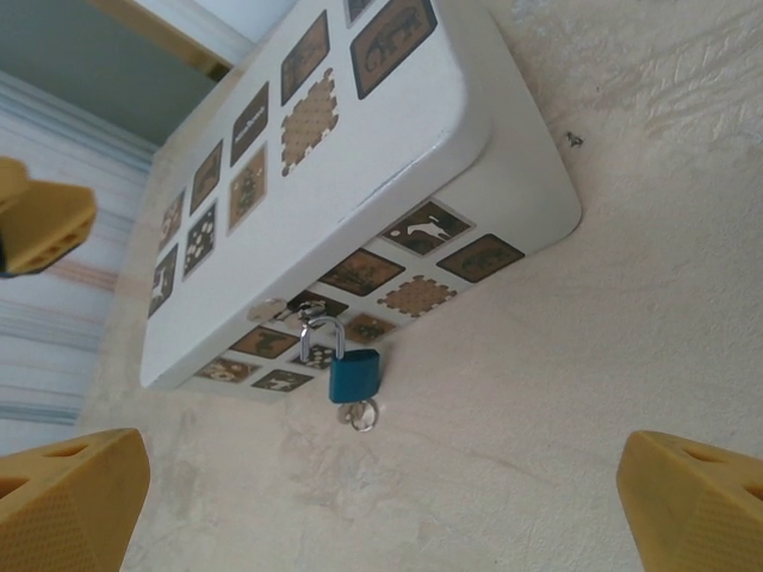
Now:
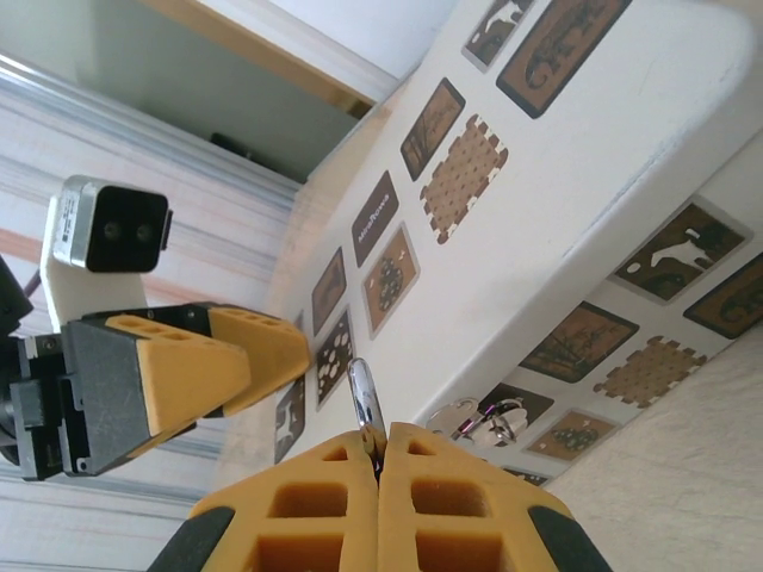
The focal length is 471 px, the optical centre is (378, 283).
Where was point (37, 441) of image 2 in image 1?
out of view
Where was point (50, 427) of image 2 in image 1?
out of view
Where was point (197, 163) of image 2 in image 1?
[39, 118]
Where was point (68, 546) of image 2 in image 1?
out of view
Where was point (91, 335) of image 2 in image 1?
out of view
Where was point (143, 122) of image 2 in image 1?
out of view
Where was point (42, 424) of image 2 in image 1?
out of view
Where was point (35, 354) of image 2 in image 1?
out of view
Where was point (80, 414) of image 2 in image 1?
out of view
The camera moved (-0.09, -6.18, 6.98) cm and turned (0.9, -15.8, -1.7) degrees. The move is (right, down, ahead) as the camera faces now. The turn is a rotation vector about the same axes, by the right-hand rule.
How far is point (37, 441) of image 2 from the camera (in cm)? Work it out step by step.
Match in image 1: out of view, so can't triangulate
Depth by eye ≈ 18.7 cm
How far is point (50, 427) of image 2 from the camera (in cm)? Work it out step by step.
Match in image 1: out of view, so can't triangulate
Depth by eye ≈ 19.0 cm
